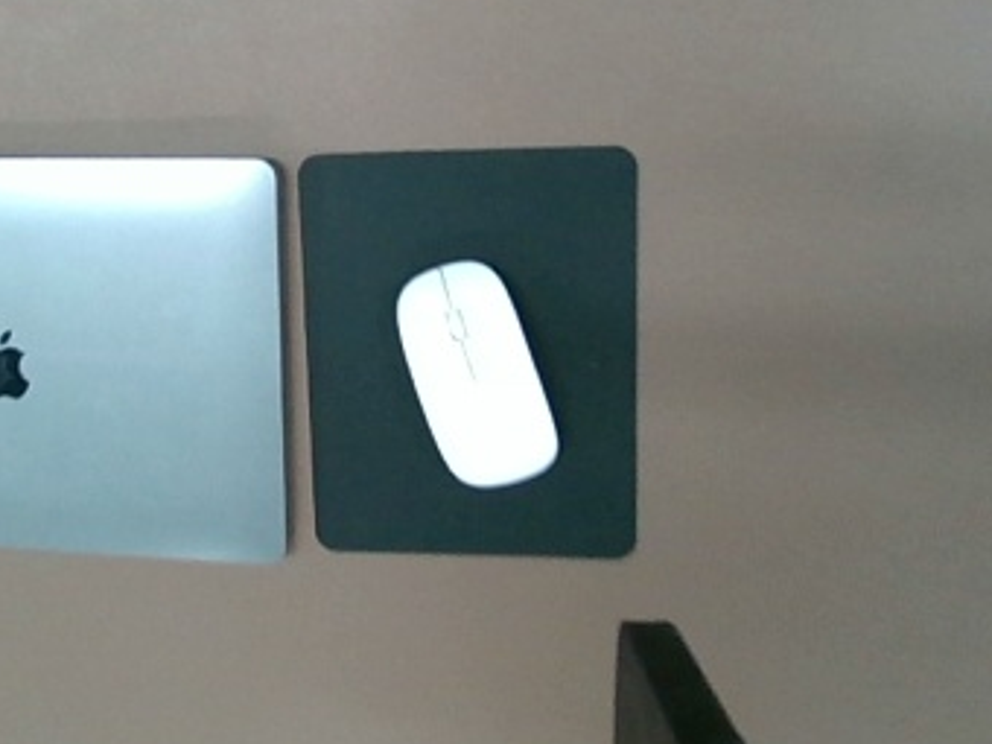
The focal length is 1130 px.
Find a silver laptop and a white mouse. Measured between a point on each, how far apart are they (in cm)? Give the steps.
Silver laptop: pixel (4, 354), depth ≈ 59.0 cm
White mouse: pixel (465, 342), depth ≈ 53.8 cm
Offset across the image ≈ 23.6 cm
Depth offset = 59.0 - 53.8 = 5.2 cm
Straight-line distance = sqrt(offset across the image^2 + depth offset^2) = sqrt(23.6^2 + 5.2^2) = 24.2 cm
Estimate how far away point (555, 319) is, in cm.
55.3
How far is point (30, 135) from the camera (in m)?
0.576
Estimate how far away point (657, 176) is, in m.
0.535
